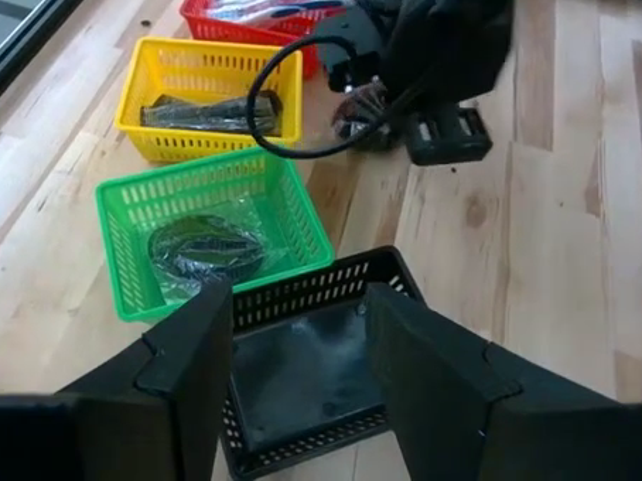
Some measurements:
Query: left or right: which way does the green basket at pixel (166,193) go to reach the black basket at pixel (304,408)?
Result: right
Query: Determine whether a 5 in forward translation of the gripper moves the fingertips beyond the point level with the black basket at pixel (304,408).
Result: no
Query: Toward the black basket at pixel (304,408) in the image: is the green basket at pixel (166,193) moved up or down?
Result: down
